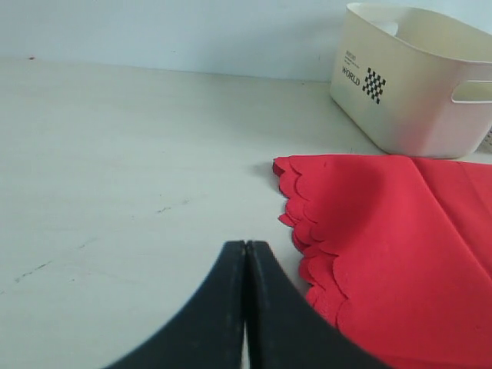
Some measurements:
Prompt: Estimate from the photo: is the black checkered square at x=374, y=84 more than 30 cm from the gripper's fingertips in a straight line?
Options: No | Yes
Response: Yes

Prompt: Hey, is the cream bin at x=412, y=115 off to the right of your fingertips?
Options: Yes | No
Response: Yes

